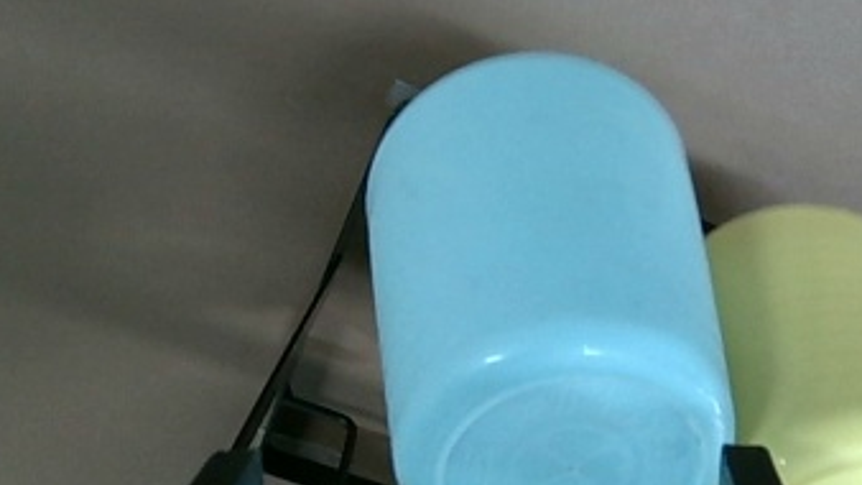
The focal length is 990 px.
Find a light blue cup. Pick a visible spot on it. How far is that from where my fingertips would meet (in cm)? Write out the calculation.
Where the fingertips would meet: at (494, 484), depth ≈ 16.4 cm
Light blue cup: at (557, 386), depth ≈ 16.9 cm
Forward = object depth - fingertip depth = 16.9 - 16.4 = 0.5 cm
Right of the fingertips ≈ 1.0 cm
Down from the fingertips ≈ -1.5 cm
Total distance = √(forward² + right² + down²) = √(0.5² + 1.0² + (-1.5)²) = 1.9 cm
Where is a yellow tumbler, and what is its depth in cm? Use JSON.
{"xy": [858, 391], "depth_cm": 16.9}
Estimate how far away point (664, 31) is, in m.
0.311
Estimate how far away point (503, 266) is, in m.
0.178
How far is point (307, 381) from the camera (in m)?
0.324
